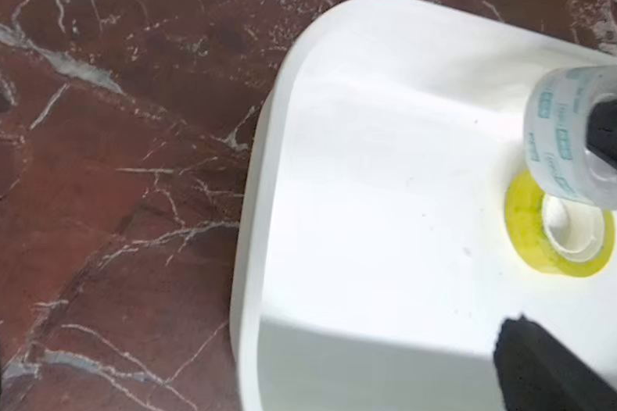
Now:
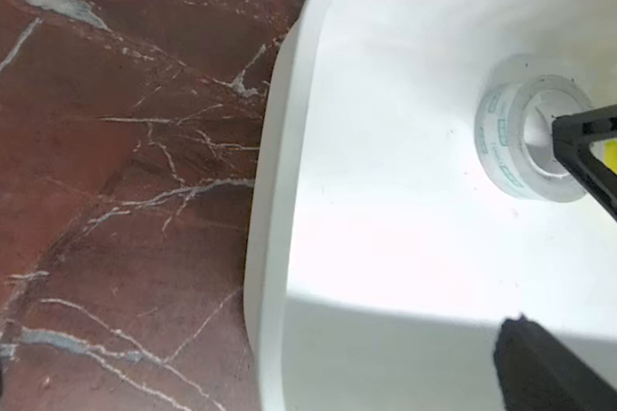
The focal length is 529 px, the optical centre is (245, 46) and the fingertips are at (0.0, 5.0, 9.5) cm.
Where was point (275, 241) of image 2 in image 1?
[253, 265]
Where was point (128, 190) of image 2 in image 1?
[137, 230]
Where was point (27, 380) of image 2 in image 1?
[48, 396]
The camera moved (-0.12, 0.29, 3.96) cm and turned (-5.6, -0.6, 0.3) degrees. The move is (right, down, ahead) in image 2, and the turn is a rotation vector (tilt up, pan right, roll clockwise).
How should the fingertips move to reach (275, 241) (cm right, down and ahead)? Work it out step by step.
Same point in image 1: (253, 265)
Lens distortion: small, but non-square pixels can throw off triangulation
Depth by eye ≈ 13.2 cm
Right of the camera ≈ 0.8 cm
Down from the camera ≈ 4.6 cm
From the fingertips = (right, down, depth) - fingertips = (0.8, 4.6, 13.2) - (0.0, 5.0, 9.5) = (0.8, -0.4, 3.7) cm
If I closed now, would that point be between the fingertips? no
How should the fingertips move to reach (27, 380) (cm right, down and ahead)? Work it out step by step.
Same point in image 1: (48, 396)
Lens distortion: small
Without the rotation = (48, 396) rotated by (5.6, 0.6, -0.3) degrees = (67, 326)
Shift in y = 326 - 380 = -54 px
Pixels from centre = 326 - 46 = 280 px
Depth = (focal length * move down - pixels from centre * move ahead) / shift = (529 * 0.29 - 280 * 3.96) / (-54) = (153.41 - 1108.8) / (-54) = -955.39 / (-54) = 17.7 cm
Right of the camera ≈ -7.3 cm
Down from the camera ≈ 10.5 cm
From the fingertips = (right, down, depth) - fingertips = (-7.3, 10.5, 17.7) - (0.0, 5.0, 9.5) = (-7.3, 5.5, 8.2) cm
If I closed now, would that point be between the fingertips? no
